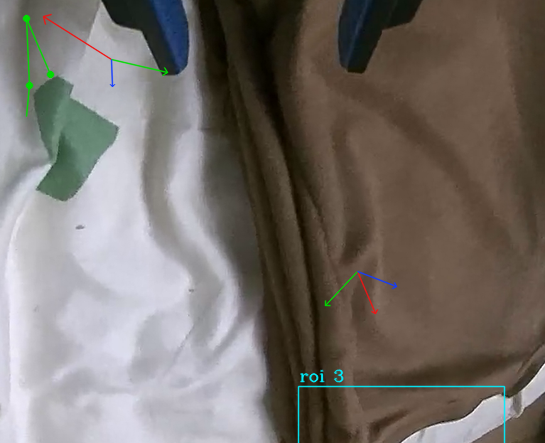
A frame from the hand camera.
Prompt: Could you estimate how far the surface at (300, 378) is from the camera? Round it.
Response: 0.20 m

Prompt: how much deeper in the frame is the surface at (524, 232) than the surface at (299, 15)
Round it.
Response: 0.12 m

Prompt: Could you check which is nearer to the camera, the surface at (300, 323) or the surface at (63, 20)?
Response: the surface at (63, 20)

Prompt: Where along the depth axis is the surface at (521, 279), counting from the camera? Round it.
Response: 0.27 m

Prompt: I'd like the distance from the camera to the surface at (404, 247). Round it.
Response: 0.21 m

